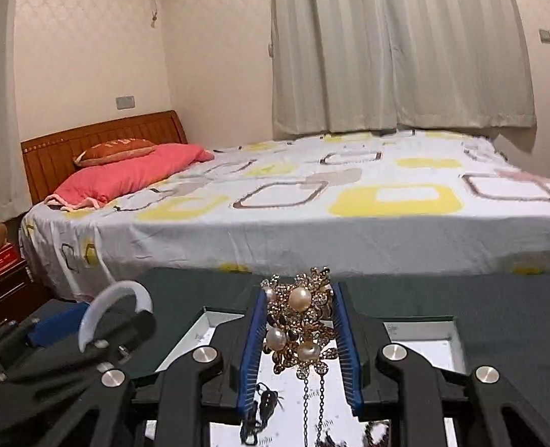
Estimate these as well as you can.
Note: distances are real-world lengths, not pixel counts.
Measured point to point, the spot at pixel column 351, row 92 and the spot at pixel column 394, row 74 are 28.5 cm apart.
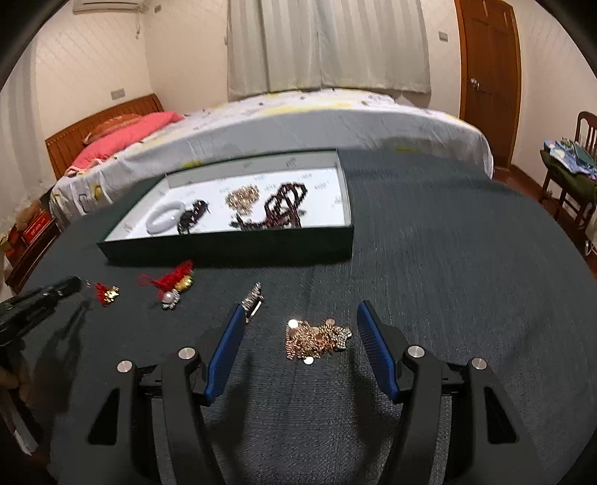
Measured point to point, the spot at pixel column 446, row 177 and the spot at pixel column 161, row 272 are 42.3 cm apart.
